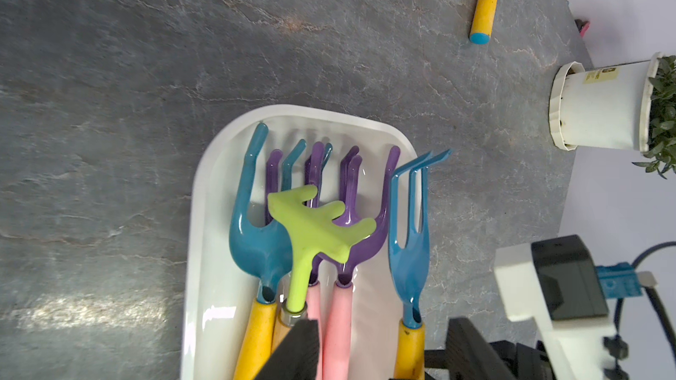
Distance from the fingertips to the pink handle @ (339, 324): 171 millimetres.
